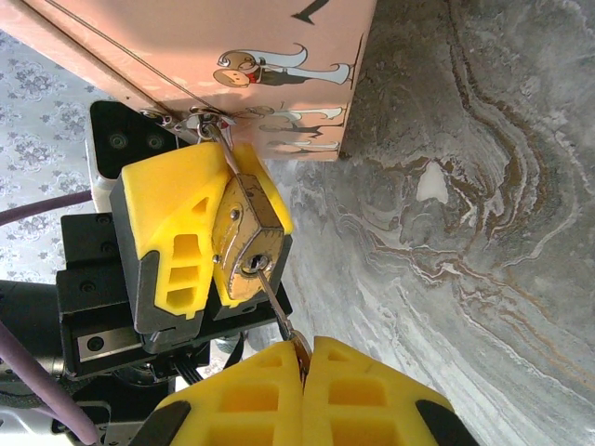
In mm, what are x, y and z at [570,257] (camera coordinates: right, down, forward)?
(75, 9, 99)

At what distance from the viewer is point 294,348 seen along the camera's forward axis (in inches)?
3.38

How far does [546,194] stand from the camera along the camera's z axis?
106 mm

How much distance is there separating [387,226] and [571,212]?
0.315ft

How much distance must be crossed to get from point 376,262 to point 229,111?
0.375 ft

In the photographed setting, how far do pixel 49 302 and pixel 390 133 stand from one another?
0.208m

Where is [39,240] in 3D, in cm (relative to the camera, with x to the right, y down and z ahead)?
(-44.3, 2.9, 61.5)

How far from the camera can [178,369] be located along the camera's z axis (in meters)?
0.188

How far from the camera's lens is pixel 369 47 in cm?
21.8

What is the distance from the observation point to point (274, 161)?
45.2cm

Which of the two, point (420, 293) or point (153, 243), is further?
point (420, 293)

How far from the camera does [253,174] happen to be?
0.381 feet

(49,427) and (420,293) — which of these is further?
(49,427)

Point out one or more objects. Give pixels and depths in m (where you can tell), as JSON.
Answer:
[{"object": "padlock", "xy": [244, 255], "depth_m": 0.102}, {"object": "key", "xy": [278, 308]}]

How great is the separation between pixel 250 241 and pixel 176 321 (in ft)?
0.199

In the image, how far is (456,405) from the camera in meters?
0.137

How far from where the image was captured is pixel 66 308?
0.478ft

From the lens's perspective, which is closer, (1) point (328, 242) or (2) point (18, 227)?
(1) point (328, 242)
